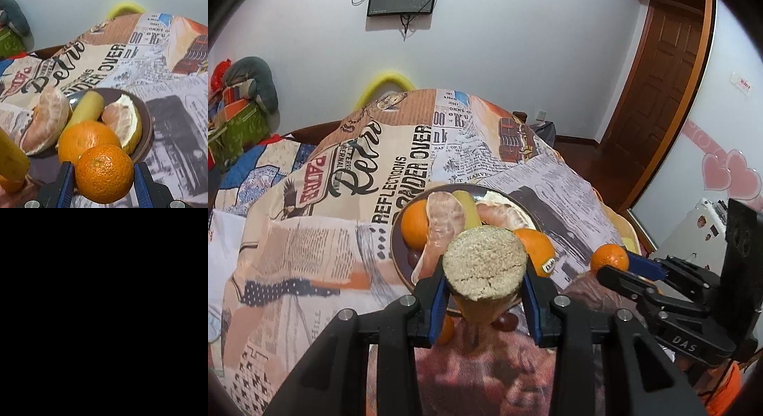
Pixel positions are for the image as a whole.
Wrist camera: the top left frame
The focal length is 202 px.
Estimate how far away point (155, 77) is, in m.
0.375
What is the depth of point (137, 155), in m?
0.223
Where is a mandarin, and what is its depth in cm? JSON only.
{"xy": [104, 174], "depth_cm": 10.6}
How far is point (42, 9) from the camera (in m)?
1.460
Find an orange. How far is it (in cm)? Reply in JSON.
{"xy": [87, 139], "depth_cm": 19.0}
